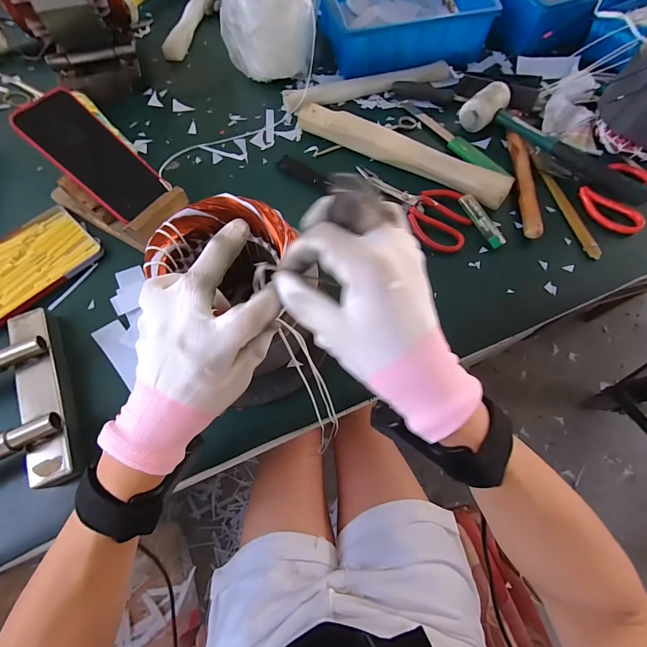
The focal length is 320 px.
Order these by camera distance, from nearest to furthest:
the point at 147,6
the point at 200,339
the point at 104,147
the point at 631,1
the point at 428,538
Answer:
the point at 200,339 < the point at 104,147 < the point at 428,538 < the point at 631,1 < the point at 147,6

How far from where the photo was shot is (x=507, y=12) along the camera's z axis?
1.858 ft

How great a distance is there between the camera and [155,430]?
21.2 centimetres

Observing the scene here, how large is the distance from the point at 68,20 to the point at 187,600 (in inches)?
41.40

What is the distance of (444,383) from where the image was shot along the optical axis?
0.182 meters

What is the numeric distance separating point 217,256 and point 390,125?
0.476m

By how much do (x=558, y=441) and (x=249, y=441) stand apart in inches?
42.20

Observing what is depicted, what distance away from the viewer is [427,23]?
51.5cm

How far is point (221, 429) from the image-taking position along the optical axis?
338 mm

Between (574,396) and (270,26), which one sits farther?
(574,396)

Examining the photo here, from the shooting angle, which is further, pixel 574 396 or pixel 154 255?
pixel 574 396

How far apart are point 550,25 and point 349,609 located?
0.928 metres

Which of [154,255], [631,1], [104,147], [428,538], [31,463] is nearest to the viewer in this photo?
[154,255]

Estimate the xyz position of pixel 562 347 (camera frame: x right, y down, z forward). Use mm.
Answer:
(841, 84, 1128)

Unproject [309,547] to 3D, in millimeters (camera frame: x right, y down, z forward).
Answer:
(-20, 318, 454)

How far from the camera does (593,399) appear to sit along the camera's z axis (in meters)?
1.028

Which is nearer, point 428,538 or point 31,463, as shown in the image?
point 31,463

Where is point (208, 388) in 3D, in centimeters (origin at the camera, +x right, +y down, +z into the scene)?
(-7.9, 4.4, 21.8)

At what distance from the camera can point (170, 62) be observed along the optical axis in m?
0.599

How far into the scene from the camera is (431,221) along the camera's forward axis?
442mm

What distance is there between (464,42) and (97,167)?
0.615 meters

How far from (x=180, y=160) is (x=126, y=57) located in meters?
0.230

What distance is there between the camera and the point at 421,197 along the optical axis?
17.86 inches
